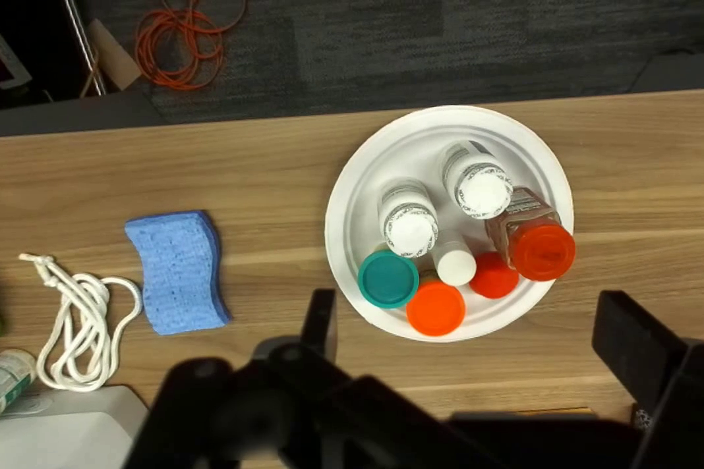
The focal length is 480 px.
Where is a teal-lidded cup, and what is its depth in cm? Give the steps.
Pixel: (387, 280)
Opposite edges: (359, 267), (414, 292)
Size in the image = √((414 − 359)² + (292 − 267)²) = 60 px
True size ≈ 5.1 cm
Distance = focal length × true size / size in the image = 480 × 5.1 / 60 = 40.8 cm
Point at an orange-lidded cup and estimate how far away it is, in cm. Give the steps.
Pixel: (436, 308)
Opposite edges: (421, 333), (453, 286)
Size in the image = √((453 − 421)² + (333 − 286)²) = 57 px
True size ≈ 5.0 cm
Distance = focal length × true size / size in the image = 480 × 5.0 / 57 = 42.1 cm
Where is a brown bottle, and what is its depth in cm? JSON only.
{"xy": [541, 252], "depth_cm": 33.7}
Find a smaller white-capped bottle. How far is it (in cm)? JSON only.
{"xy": [455, 263], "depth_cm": 39.6}
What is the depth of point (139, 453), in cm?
8.4
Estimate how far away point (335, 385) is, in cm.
9.8
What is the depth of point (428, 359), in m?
0.495
